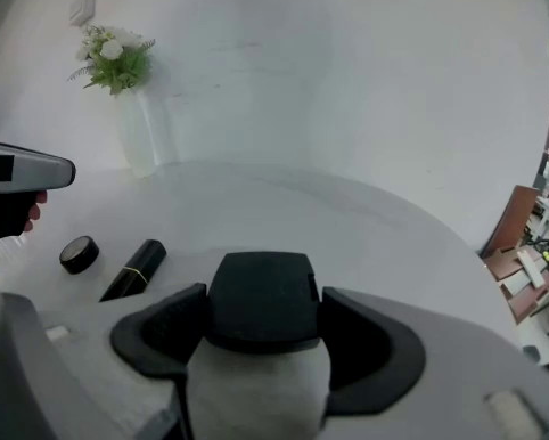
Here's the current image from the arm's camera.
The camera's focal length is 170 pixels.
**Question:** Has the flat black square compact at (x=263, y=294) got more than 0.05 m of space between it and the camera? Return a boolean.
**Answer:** True

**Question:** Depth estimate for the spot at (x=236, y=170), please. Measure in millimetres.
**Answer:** It's about 348 mm away.

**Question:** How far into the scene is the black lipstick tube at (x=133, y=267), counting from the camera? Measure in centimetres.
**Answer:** Roughly 11.7 cm from the viewpoint.

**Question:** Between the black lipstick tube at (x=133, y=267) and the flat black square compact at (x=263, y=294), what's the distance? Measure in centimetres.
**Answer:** Roughly 11.1 cm.

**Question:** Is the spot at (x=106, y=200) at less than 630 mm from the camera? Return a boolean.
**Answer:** True

